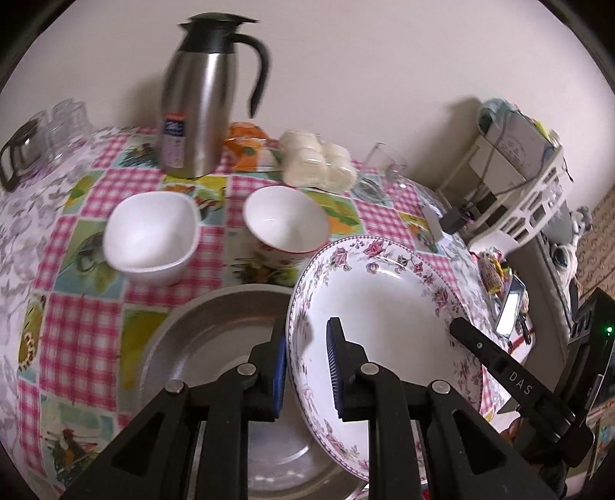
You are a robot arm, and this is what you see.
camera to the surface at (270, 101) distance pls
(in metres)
0.442 meters

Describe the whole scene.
A robot's black gripper is at a table covered with a pink checked and patterned cloth, close to a white plate with a floral rim. Around it are a wide metal basin, two white bowls, a metal thermos jug and some glassware. A white rack and assorted clutter can be seen off to the right.

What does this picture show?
It shows black robot grippers working over a table set with dishes, a metal basin and a thermos jug.

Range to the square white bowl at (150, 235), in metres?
0.263 meters

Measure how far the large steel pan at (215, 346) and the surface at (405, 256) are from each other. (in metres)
0.193 meters

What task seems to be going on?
A robot seems to be handling a floral plate over a metal basin.

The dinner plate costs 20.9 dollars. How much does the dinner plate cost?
20.9 dollars

